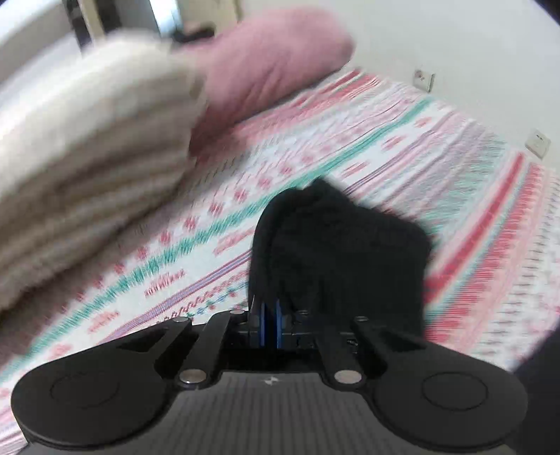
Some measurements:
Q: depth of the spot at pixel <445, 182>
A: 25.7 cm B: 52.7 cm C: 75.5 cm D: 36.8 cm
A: A
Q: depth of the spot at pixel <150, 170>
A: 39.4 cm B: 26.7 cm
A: B
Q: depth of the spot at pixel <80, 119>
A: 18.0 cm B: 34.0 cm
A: A
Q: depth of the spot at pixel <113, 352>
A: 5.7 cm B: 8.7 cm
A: A
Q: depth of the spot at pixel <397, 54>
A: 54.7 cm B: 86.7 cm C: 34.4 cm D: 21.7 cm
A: B
